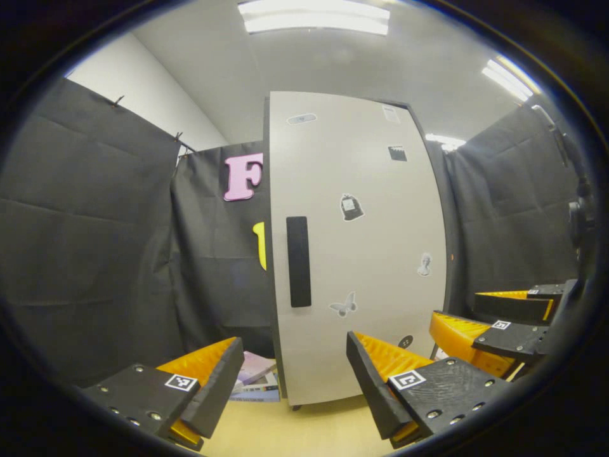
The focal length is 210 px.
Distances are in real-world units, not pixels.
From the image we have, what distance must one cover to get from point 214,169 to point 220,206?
324 mm

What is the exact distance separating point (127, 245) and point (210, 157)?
87.6cm

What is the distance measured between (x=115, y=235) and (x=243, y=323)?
841 millimetres

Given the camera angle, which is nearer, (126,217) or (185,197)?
(126,217)

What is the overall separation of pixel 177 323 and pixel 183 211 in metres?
0.783

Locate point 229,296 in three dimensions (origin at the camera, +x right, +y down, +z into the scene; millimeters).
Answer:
(-402, 420, 998)

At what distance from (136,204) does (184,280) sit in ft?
1.849

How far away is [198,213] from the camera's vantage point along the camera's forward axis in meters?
1.105

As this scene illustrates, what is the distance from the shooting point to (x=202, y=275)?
1.011 meters

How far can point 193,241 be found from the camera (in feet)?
3.467

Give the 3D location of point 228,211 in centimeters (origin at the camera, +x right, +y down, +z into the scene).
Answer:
(-44.3, -11.4, 112.7)

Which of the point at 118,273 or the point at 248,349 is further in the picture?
the point at 248,349

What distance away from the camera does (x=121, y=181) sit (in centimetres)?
68.1

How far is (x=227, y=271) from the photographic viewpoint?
103.1 centimetres

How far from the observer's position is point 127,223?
70.2 cm

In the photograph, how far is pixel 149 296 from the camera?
74.0cm

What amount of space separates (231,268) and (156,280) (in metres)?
0.436

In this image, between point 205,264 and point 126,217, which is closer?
point 126,217

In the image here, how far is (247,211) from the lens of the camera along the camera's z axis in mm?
1134

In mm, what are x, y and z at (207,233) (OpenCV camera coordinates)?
(-560, 30, 1082)

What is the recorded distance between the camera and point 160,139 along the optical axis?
1019 millimetres
